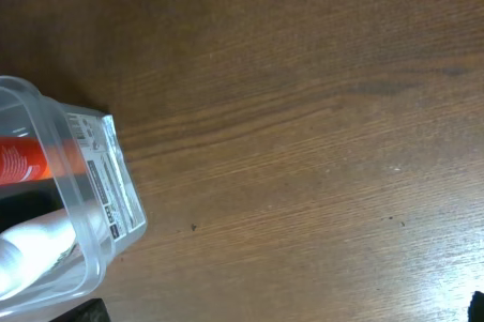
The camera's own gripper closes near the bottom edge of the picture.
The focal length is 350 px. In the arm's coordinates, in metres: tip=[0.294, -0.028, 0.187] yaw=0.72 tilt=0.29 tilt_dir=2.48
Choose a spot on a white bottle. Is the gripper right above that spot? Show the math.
White bottle: pixel (3, 266)
Going straight down, the gripper lands at: (289, 200)
Error right in the image ≈ -0.157 m
Error up in the image ≈ -0.022 m
Image right, in the arm's axes = (cos(yaw), sin(yaw)) = (cos(0.72), sin(0.72)) = (0.752, 0.659)
Image up, in the arm's axes = (-sin(yaw), cos(yaw)) = (-0.659, 0.752)
Move = error right × image right + error up × image up = -0.157 × (0.752, 0.659) + (-0.022) × (-0.659, 0.752) = (-0.104, -0.120) m
New position = tip + move = (0.294, -0.028) + (-0.104, -0.120) = (0.190, -0.148) m
Distance to move = √((-0.104)² + (-0.120)²) = 0.159 m
Lined up (within 0.02 m)? 0.159 ≥ 0.02, so no
